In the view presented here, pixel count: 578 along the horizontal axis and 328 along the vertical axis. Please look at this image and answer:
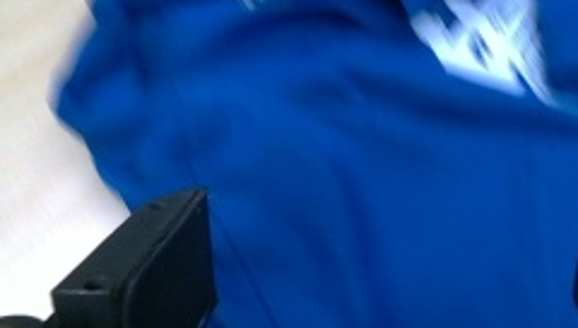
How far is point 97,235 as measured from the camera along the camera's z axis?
180mm

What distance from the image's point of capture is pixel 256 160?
0.603 ft

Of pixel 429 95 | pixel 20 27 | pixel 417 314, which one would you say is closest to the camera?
pixel 417 314

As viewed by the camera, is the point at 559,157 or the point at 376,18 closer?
the point at 559,157

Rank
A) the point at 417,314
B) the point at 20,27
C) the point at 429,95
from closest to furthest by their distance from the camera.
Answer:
the point at 417,314 → the point at 429,95 → the point at 20,27

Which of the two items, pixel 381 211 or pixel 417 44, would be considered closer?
pixel 381 211

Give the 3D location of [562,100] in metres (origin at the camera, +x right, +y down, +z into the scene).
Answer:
(0.106, -0.025, 0.193)

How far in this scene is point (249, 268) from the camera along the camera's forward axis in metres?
0.17

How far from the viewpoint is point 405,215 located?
17.5 centimetres

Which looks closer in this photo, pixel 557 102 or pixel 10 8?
pixel 557 102

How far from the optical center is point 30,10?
9.12 inches

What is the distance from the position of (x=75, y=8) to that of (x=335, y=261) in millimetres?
153

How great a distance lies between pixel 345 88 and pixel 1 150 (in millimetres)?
126

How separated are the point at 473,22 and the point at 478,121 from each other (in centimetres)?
5.3

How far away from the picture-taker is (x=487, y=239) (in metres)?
0.17

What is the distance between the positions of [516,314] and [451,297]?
2.1 cm

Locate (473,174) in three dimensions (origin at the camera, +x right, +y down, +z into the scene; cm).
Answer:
(6.5, 0.4, 17.9)

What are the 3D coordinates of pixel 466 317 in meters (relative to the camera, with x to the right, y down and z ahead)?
(0.056, 0.048, 0.156)

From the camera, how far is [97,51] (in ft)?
0.70

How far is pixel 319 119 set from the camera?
0.20m

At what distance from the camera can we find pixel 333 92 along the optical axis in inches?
7.92

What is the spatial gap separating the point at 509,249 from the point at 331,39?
0.354ft

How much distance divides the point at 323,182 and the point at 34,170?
102mm
